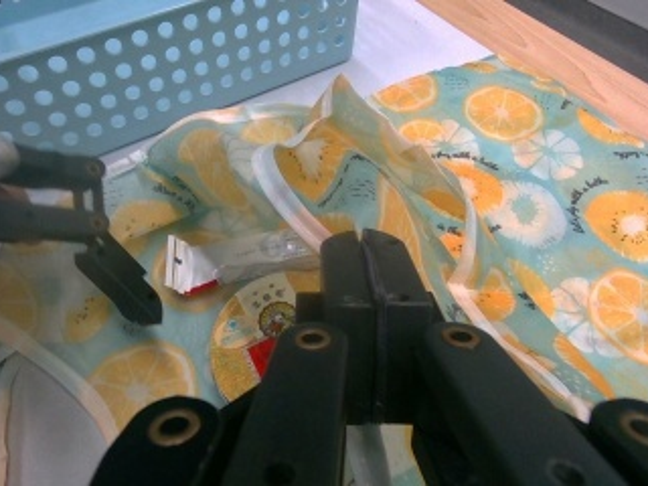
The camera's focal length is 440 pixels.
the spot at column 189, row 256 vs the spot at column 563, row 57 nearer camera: the spot at column 189, row 256
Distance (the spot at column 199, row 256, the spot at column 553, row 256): 190mm
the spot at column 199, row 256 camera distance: 229mm
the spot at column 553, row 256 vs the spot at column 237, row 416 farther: the spot at column 553, row 256
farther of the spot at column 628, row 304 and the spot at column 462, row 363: the spot at column 628, row 304
